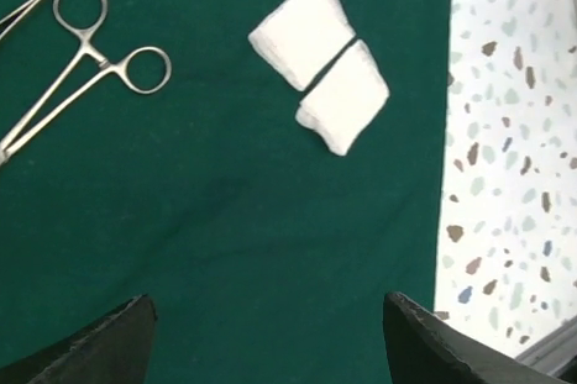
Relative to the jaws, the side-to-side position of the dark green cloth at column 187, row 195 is 0.05 m to the left.
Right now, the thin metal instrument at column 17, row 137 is 0.17 m from the gripper tips.
